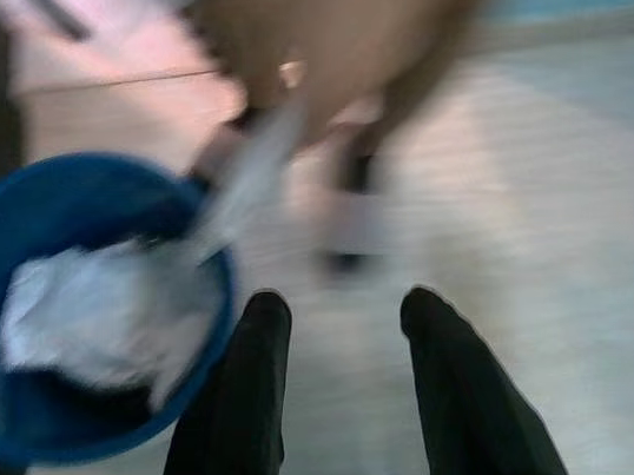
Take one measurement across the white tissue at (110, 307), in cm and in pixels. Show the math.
Real span: about 16.3 cm
Endpoints: (90, 388), (128, 242)
Apparent span = sqrt((128 - 90)^2 + (388 - 242)^2) = 151 px
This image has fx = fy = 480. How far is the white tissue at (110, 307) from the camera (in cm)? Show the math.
Distance = focal length * real span / apparent span = 480 * 16.3 / 151 = 51.8 cm
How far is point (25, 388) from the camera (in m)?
0.51
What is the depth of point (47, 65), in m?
0.77
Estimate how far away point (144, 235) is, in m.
0.57
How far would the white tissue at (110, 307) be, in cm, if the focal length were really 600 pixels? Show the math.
Distance = focal length * real span / apparent span = 600 * 16.3 / 151 = 64.8 cm
